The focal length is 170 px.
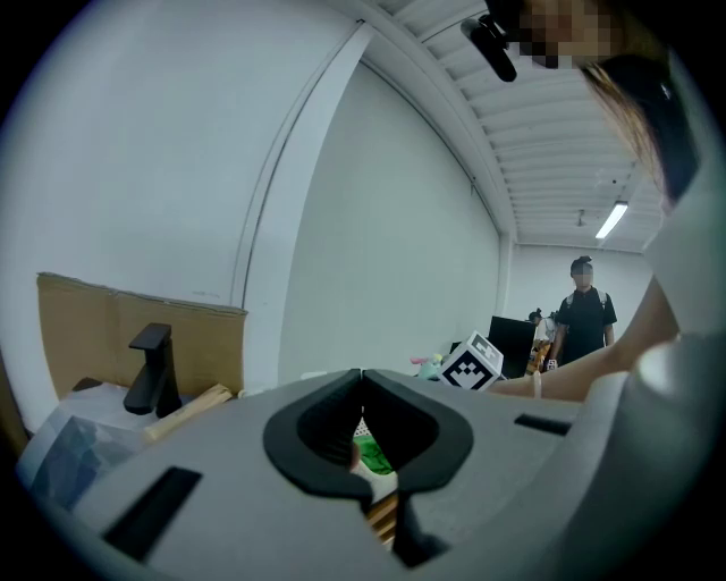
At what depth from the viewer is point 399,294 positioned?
3.292 ft

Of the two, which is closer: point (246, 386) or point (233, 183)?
point (233, 183)

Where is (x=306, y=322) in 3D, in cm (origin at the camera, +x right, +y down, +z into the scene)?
(-22.4, 14.3, 65.4)

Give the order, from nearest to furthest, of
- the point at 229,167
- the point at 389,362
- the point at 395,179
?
1. the point at 229,167
2. the point at 395,179
3. the point at 389,362

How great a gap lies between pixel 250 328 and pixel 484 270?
288.1 centimetres

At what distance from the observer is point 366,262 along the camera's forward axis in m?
0.822

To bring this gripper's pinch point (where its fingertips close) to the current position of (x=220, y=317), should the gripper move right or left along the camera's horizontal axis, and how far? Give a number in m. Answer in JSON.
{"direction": "left", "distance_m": 0.312}

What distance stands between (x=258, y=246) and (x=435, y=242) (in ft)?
3.959

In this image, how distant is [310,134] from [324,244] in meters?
0.395

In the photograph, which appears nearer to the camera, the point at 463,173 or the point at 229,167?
the point at 229,167

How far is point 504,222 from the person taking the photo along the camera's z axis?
2749 mm

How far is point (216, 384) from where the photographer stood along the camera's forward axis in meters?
0.288

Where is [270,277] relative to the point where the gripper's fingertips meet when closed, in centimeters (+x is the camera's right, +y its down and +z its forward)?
(-22.5, -7.6, 26.2)

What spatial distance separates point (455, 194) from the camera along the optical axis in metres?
1.459

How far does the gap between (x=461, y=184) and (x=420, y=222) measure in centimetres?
109.5

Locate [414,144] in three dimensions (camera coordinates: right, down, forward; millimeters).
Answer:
(377, -1044, 1008)

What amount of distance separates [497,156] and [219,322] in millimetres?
3095

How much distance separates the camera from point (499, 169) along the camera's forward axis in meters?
1.775

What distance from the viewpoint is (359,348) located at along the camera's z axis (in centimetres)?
84.1

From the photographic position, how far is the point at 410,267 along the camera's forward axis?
1.044 m

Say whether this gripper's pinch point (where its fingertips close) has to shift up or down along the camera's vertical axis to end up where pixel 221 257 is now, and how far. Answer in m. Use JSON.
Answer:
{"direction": "up", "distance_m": 0.122}

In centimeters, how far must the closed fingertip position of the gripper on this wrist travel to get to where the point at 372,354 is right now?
86.1

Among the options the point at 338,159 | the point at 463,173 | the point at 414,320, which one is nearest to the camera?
the point at 338,159

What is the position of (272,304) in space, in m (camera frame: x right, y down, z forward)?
(-0.216, 0.042, 0.381)

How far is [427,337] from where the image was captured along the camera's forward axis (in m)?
1.280

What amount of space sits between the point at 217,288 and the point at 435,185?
1502 mm

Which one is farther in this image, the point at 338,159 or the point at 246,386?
the point at 338,159
